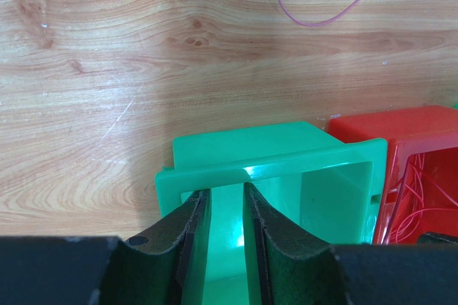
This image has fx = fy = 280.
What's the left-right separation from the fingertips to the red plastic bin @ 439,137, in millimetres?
115 mm to the right
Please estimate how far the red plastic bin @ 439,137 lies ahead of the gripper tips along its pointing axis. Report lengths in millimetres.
approximately 22 mm
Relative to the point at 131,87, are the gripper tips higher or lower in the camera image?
lower
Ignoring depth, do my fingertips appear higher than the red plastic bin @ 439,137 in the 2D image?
no
